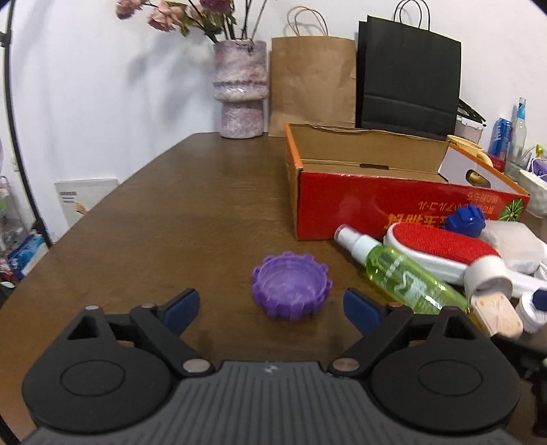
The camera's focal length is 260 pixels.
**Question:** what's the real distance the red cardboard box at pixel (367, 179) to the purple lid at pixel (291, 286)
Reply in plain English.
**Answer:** In the real scene, the red cardboard box at pixel (367, 179) and the purple lid at pixel (291, 286) are separated by 112 mm, point to point.

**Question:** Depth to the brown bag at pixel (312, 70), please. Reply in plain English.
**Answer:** The depth at the brown bag at pixel (312, 70) is 512 mm.

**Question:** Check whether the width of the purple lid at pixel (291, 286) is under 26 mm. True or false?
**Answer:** false

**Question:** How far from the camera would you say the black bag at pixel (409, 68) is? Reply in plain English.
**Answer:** From where the picture was taken, the black bag at pixel (409, 68) is about 432 mm away.

